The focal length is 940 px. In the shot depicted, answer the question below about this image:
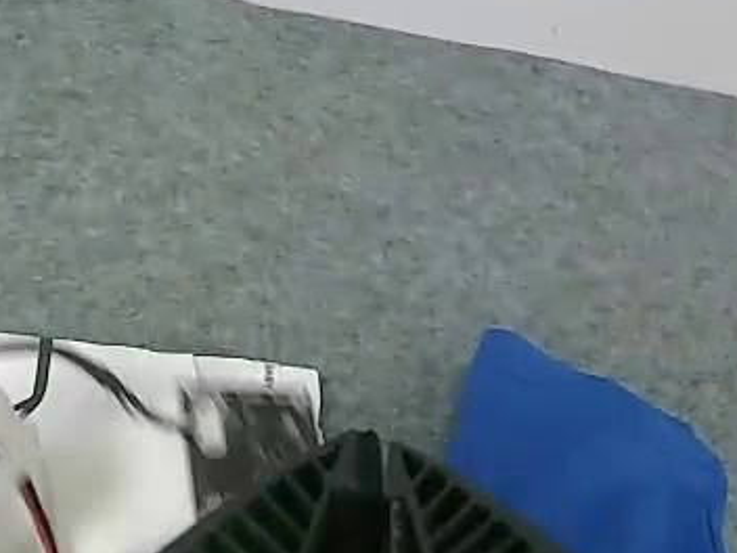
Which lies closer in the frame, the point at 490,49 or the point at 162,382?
the point at 162,382

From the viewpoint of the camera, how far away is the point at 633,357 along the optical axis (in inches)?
19.78

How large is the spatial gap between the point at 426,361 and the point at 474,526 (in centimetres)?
35.0

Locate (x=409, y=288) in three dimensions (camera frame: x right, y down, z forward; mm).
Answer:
(21, 6, 485)

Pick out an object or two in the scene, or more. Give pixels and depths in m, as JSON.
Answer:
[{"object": "folded blue shirt", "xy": [595, 499], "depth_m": 0.421}]

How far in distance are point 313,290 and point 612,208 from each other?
207mm

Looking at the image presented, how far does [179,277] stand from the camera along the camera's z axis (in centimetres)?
44.9

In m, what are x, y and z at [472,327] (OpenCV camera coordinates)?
(0.053, 0.026, 0.483)

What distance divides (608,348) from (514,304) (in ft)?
0.19

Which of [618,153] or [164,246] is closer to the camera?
[164,246]

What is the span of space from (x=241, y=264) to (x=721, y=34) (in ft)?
1.23

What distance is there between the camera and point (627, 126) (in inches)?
24.14

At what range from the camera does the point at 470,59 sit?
0.60 meters

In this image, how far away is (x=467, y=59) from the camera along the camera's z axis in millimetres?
604

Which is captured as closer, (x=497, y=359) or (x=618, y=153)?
(x=497, y=359)

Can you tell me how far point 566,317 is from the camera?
505 mm

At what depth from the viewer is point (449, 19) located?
1.965ft

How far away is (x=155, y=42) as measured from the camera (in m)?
0.53
